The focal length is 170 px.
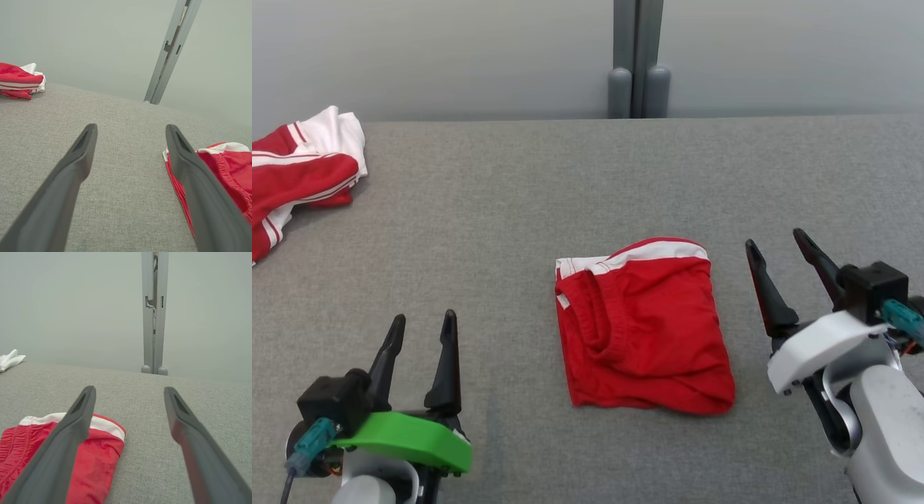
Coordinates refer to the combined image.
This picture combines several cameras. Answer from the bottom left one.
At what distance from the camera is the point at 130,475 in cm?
20.4

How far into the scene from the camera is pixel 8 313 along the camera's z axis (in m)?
0.800

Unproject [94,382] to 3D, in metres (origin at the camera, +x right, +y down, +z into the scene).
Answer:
(-0.069, 0.010, 0.388)

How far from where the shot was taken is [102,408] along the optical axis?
0.306m

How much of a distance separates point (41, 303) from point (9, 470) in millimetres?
728

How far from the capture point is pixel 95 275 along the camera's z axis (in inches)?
23.69

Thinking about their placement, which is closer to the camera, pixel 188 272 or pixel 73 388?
pixel 73 388

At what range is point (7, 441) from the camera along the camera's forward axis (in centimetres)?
21.0

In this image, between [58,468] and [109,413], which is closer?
[58,468]

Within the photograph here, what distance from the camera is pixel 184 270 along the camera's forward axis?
51.9 cm

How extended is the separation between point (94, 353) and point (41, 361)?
32.1 cm

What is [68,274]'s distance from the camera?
628 millimetres

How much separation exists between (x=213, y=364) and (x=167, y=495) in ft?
1.834

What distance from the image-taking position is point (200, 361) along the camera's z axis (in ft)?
2.117

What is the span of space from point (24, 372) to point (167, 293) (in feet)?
1.635

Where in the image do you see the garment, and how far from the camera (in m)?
(15, 448), 0.196 m

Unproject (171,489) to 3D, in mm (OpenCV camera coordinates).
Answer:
(50, 122, 188)

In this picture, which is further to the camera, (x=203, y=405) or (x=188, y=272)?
(x=188, y=272)
